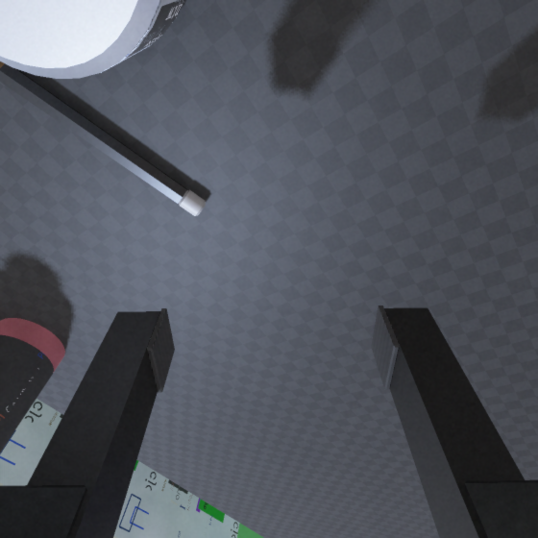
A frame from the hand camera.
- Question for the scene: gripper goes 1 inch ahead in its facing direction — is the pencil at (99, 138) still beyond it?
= Yes.
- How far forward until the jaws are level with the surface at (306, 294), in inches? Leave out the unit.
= 3.2
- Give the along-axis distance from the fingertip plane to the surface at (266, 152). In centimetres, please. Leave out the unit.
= 7.3
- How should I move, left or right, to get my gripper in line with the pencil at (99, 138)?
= left
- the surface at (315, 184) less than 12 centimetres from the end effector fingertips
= Yes.
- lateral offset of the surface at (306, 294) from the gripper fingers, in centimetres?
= 2.0 right
